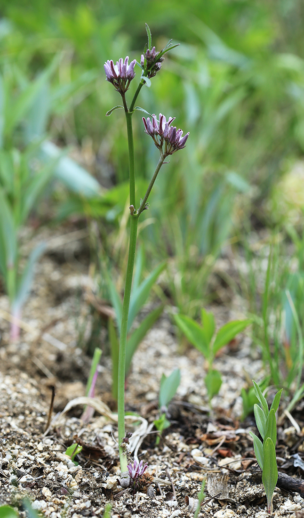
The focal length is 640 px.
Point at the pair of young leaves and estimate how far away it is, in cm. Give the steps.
Position in the image: (268, 442)
Edge pixels: (254, 381), (269, 512)
Size in the image = √((269 - 254)² + (512 - 381)²) = 132 px
Real size ≈ 6.4 cm
Depth = focal length × real size / size in the image = 640 × 6.4 / 132 = 31.0 cm
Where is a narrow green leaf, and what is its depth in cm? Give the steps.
Position in the image: (114, 357)
Edge pixels: (112, 319), (116, 400)
Size in the image = √((116 - 112)² + (400 - 319)²) = 81 px
Real size ≈ 4.9 cm
Depth = focal length × real size / size in the image = 640 × 4.9 / 81 = 38.7 cm
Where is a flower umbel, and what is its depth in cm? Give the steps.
Position in the image: (165, 134)
Edge pixels: (143, 117), (181, 149)
Size in the image = √((181 - 143)² + (149 - 117)²) = 50 px
Real size ≈ 2.2 cm
Depth = focal length × real size / size in the image = 640 × 2.2 / 50 = 28.2 cm
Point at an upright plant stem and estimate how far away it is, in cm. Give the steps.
Position in the image: (127, 290)
Edge pixels: (122, 471), (124, 98)
Size in the image = √((124 - 122)² + (471 - 98)²) = 373 px
Real size ≈ 18.5 cm
Depth = focal length × real size / size in the image = 640 × 18.5 / 373 = 31.7 cm
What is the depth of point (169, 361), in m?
0.471
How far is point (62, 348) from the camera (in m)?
0.466
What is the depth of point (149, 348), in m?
0.484
